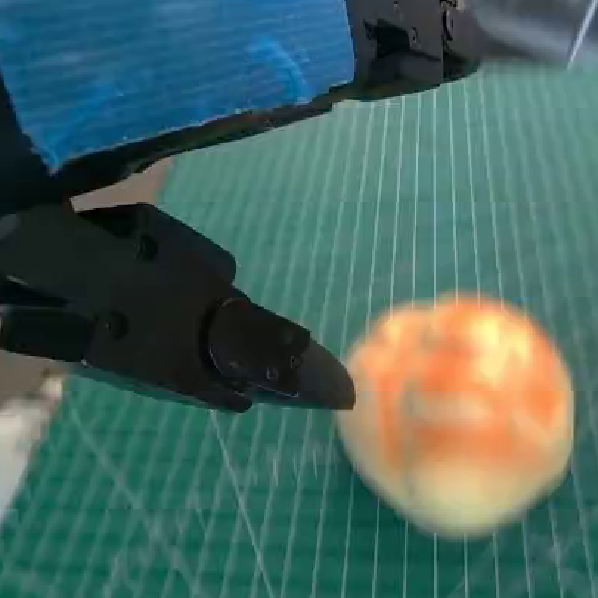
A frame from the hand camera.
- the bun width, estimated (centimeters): 7.4
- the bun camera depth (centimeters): 16.8
